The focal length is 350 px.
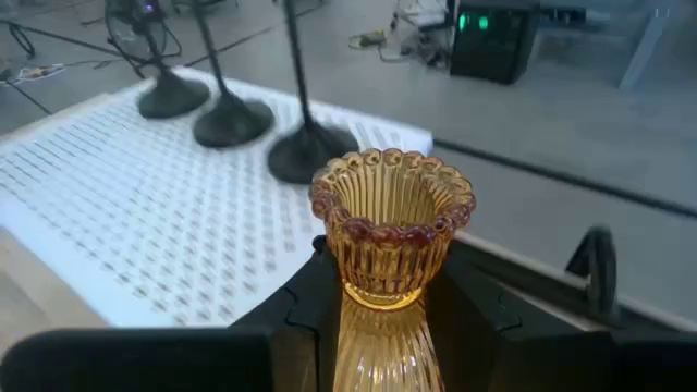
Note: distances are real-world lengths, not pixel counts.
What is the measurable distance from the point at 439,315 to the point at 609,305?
298 millimetres

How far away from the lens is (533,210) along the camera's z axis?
1489 mm

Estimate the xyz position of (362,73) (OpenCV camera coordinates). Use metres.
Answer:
(0.087, -0.901, 2.533)

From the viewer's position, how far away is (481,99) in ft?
7.069

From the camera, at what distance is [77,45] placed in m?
3.346

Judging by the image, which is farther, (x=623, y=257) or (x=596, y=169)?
(x=596, y=169)

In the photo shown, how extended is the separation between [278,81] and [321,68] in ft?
1.148

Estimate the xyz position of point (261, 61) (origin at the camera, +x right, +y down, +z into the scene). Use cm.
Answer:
(-69.9, -109.5, 280.3)

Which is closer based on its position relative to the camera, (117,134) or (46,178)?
(46,178)

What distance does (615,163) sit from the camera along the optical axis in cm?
166.1

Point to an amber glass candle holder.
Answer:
(389, 235)

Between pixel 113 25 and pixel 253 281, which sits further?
pixel 113 25

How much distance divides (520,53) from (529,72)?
33.0 centimetres

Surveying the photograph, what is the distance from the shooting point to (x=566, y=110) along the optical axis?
2025 millimetres

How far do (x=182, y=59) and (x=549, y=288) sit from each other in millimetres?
3297

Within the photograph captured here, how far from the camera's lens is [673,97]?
6.806 feet

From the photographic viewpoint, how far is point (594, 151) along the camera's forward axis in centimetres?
173.9

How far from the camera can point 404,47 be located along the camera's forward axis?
276.9 cm
